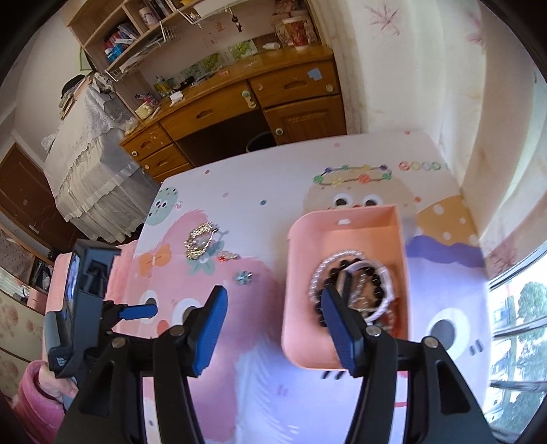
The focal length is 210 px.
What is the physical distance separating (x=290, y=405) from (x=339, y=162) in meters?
0.373

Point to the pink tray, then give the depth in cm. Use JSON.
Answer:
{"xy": [301, 273], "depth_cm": 25.3}

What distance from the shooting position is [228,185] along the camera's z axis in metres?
0.403

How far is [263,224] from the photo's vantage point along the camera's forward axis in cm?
32.6

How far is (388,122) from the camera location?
1.080 ft

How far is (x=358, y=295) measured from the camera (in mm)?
220

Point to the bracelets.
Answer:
(352, 283)

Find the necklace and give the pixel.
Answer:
(202, 239)

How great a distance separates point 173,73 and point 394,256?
1.560 metres

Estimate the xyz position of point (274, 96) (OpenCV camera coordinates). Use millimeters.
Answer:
(-2, -555, 706)

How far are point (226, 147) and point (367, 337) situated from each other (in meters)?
1.412

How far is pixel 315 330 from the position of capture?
0.223 metres

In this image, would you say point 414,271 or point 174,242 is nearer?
point 414,271

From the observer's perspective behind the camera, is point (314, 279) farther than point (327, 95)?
No

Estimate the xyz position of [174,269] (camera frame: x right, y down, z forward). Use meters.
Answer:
(-0.181, 0.063, 0.346)

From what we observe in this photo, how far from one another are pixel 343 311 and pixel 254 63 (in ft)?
3.312

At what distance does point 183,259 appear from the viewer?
35.2 centimetres

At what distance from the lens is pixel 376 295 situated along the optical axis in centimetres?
20.7

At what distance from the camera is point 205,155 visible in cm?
114.0
